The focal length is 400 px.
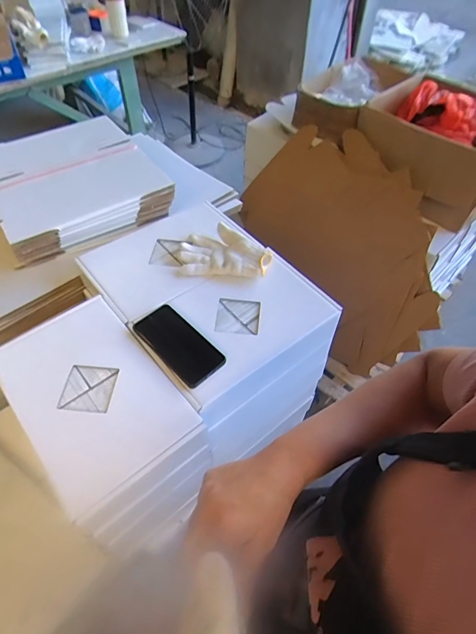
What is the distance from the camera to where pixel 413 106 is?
1517mm

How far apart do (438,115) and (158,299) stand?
51.08 inches

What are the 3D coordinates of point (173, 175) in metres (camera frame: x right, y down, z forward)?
(-0.201, -0.439, 1.246)

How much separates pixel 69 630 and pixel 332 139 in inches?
68.47

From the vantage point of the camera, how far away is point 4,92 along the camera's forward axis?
1.531m

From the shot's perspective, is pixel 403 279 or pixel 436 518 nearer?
pixel 436 518

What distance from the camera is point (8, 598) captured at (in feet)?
2.400

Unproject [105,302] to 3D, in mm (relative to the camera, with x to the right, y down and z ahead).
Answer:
(-249, -27, 759)

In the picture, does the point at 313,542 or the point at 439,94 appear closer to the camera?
the point at 313,542

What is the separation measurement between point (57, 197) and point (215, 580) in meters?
0.833

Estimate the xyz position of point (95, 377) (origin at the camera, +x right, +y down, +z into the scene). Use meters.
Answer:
(-0.230, 0.098, 0.650)

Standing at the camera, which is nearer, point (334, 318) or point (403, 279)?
point (334, 318)

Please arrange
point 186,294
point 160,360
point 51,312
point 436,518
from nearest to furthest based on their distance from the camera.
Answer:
point 436,518
point 160,360
point 186,294
point 51,312

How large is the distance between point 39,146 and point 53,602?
35.70 inches

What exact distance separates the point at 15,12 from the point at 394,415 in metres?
1.822

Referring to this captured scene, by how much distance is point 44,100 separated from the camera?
1896 mm

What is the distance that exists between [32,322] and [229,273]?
0.439 meters

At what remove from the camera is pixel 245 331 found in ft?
2.405

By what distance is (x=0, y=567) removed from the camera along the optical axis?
0.773 metres

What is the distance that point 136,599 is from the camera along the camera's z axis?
38.27 inches

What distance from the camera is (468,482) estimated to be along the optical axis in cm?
25.4

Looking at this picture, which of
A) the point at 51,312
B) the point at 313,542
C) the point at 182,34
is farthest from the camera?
the point at 182,34

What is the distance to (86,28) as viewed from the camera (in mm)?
1723
